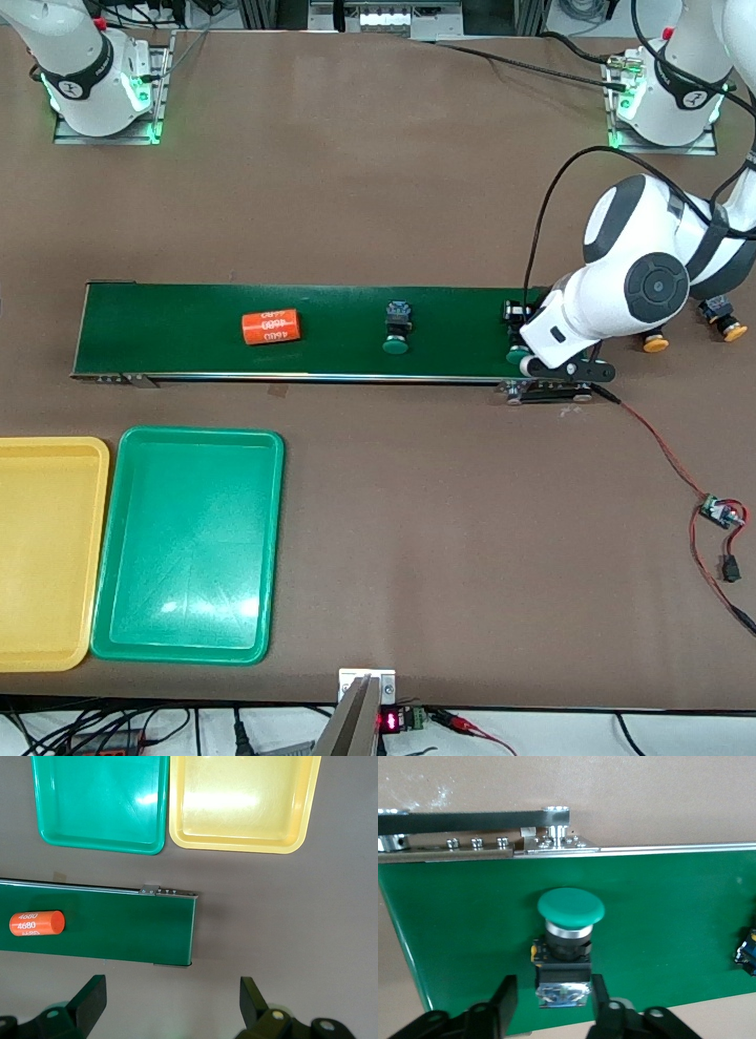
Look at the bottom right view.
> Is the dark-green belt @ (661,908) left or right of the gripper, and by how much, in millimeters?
right: 79 mm
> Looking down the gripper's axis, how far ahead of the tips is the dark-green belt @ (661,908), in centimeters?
roughly 1.0 cm
